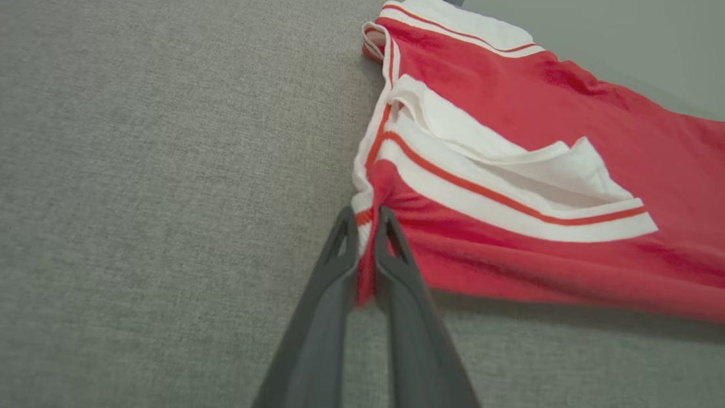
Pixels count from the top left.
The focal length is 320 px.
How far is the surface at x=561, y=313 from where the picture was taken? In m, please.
0.155 m

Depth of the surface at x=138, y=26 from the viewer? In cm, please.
17.7 cm

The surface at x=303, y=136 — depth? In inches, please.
6.4 in

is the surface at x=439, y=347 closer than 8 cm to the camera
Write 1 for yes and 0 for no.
1

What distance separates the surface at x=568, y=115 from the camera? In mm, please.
251 mm

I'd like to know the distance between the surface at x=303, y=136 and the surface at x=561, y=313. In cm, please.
15.4 cm

